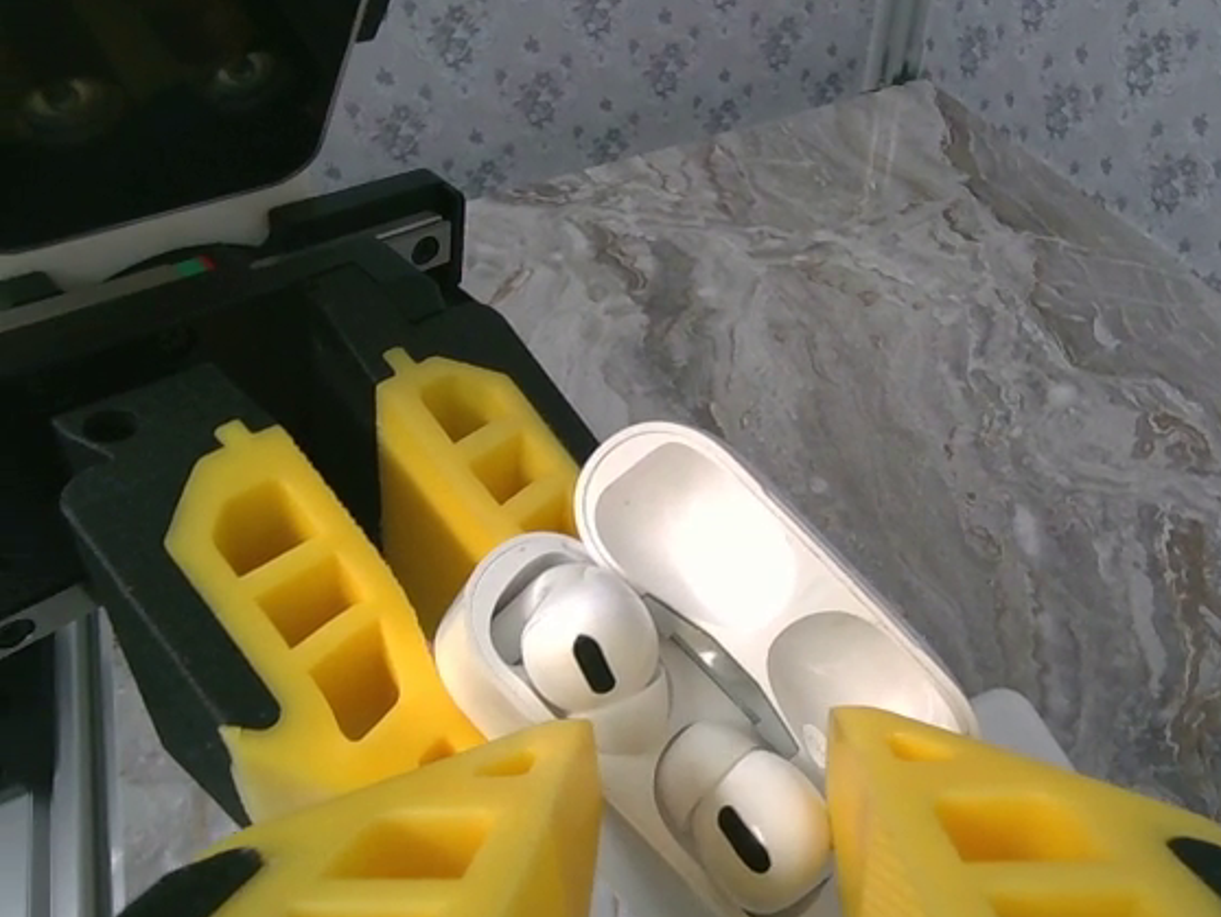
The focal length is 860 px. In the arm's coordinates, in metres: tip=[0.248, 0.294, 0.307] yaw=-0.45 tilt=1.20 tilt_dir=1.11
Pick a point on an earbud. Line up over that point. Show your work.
Earbud: pixel (753, 817)
Going straight down, the gripper lands at: (709, 768)
Gap right in the picture: about 0.005 m
Gap up in the picture: about -0.005 m
Picture right, in the arm's axes = (cos(yaw), sin(yaw)) = (cos(-0.45), sin(-0.45)) = (0.900, -0.435)
Picture up, in the arm's axes = (-sin(yaw), cos(yaw)) = (0.435, 0.900)
Move = gap right * picture right + gap up * picture up = 0.005 * (0.900, -0.435) + (-0.005) * (0.435, 0.900) = (0.002, -0.007) m
Goal = tip + move = (0.248, 0.294) + (0.002, -0.007) = (0.250, 0.287) m
Distance to move = sqrt(0.002^2 + (-0.007)^2) = 0.007 m
Lined up to begin with (within 0.02 m)? 0.007 < 0.02, so yes
